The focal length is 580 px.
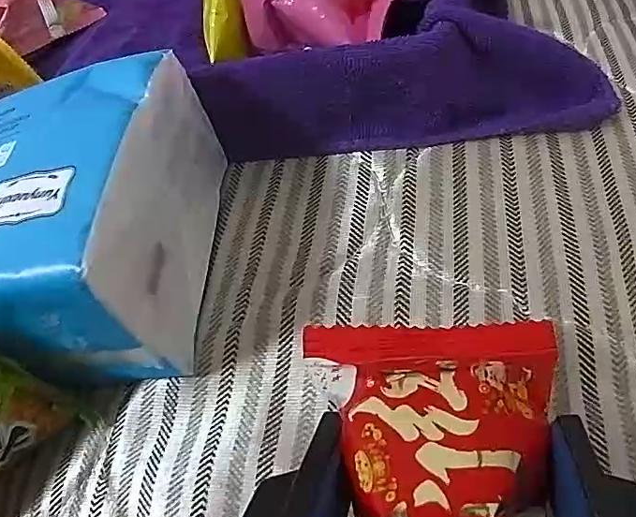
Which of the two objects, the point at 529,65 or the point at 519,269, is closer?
the point at 519,269

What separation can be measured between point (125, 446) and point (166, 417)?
0.015m

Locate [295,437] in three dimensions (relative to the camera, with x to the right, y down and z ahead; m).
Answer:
(-0.007, 0.044, 0.139)

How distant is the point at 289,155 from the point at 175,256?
0.210 ft

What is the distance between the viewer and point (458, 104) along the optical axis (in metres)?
0.177

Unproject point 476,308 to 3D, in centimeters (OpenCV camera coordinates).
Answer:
(4.2, 1.3, 14.8)

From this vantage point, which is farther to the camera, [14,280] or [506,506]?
[14,280]

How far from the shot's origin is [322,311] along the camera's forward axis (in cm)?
16.0

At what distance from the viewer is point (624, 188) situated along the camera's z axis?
160 mm

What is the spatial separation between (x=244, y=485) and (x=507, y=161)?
0.126 meters

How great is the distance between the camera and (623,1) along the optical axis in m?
0.229

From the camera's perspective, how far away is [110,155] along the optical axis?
134 mm

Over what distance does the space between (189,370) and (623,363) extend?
0.115m

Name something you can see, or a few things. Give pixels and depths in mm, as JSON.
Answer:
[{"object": "red snack packet", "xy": [440, 388], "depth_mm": 101}, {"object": "blue tissue pack", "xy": [19, 228], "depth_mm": 126}]

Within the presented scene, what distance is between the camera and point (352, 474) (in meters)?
0.096

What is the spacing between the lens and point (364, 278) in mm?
163

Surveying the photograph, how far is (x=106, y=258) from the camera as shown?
12.3 centimetres

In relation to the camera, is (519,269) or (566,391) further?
(519,269)
